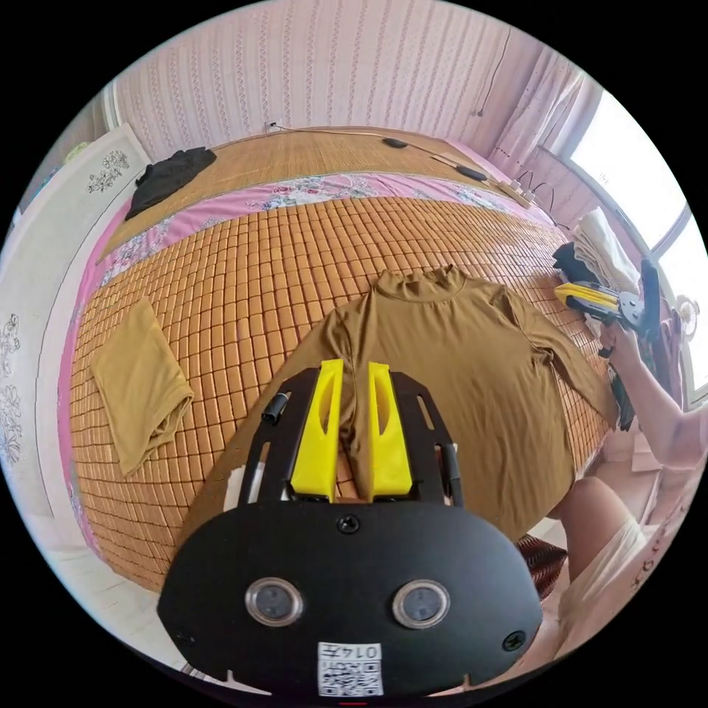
Comparing how far the spot at pixel [358, 340] and the spot at pixel [309, 264] are from the camera, the nearer is the spot at pixel [358, 340].
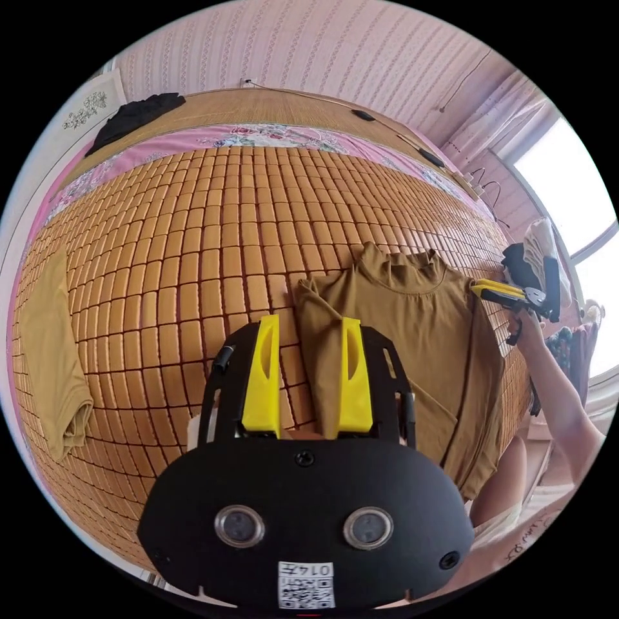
Comparing how far the spot at pixel [205, 303] and the spot at pixel [403, 165] are from the camera, the nearer is the spot at pixel [205, 303].
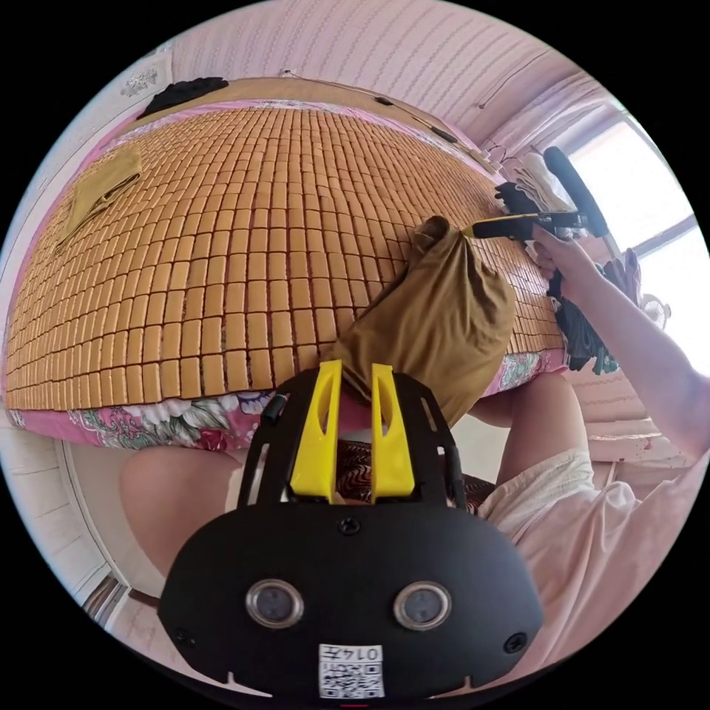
Comparing how far the spot at pixel [215, 410] and the spot at pixel [356, 301] are from the camera, the nearer is the spot at pixel [215, 410].
